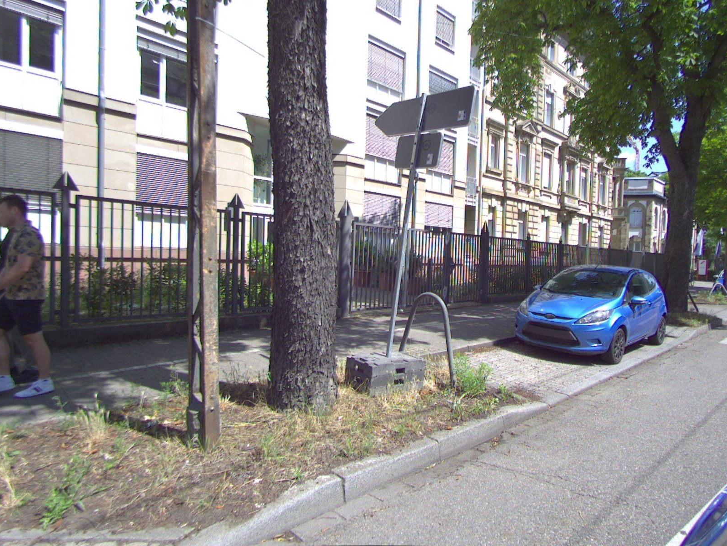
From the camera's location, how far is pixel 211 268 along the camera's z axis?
3.04 metres

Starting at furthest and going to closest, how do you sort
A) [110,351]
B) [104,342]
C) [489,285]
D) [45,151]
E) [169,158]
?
[489,285], [169,158], [45,151], [104,342], [110,351]

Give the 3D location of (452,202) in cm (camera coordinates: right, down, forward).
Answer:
(428, -327, 2153)

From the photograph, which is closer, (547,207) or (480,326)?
(480,326)

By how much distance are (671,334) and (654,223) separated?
41169mm

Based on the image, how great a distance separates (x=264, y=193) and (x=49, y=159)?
7.09m

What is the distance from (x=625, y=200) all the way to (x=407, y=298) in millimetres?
40761

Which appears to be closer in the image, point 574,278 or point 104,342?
point 104,342

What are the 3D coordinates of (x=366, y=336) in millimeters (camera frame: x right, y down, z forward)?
(53, 1007, 7388)

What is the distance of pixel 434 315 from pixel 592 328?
3.77 m

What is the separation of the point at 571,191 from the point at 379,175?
18465 mm

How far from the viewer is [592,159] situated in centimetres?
3255

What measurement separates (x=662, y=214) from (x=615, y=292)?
154 ft

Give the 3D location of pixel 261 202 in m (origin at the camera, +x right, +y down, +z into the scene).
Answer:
(-3.75, -2.52, 16.76)

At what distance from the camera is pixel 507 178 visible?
80.8 feet

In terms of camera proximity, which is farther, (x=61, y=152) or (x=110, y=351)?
(x=61, y=152)

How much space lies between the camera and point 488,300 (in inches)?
519

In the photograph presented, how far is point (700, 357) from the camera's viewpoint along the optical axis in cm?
748

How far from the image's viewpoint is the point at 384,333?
786cm

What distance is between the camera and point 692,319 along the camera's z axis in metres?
10.7

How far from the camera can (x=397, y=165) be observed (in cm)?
473

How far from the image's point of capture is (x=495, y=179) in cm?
2414

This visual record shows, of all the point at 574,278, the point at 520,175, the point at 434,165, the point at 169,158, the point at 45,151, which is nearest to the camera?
the point at 434,165
